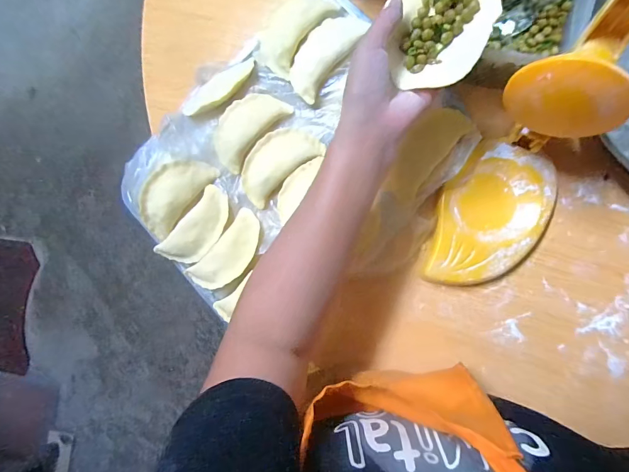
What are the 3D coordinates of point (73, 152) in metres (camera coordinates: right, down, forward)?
(-1.011, -0.352, 1.505)

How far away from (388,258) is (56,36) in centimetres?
161.0

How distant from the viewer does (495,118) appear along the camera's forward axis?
40.2cm

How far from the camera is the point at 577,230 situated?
40.1 centimetres

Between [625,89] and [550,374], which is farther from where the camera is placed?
[550,374]

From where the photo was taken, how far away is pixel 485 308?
0.41 m

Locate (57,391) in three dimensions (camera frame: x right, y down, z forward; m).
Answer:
(-0.976, 0.588, 1.360)

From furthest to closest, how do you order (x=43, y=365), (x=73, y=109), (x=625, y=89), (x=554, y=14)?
1. (x=73, y=109)
2. (x=43, y=365)
3. (x=554, y=14)
4. (x=625, y=89)

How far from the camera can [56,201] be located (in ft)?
4.79

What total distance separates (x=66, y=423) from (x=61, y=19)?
1.50 meters

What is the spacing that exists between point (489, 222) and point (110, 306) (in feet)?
4.46

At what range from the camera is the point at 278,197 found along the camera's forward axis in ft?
1.40

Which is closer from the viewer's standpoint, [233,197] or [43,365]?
[233,197]

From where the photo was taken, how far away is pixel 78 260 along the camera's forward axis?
1.37 m

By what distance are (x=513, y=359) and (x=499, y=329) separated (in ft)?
0.12

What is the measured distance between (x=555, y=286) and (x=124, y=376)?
140.9 centimetres

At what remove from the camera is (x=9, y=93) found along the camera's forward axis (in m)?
1.37

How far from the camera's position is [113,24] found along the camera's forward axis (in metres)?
1.36

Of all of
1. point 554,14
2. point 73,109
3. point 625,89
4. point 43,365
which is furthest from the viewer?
point 73,109

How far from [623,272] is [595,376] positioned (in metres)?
0.12

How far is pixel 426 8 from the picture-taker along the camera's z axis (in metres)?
0.31

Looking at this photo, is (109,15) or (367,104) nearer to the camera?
(367,104)

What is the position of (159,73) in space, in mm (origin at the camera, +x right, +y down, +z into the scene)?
(-210, -221, 485)
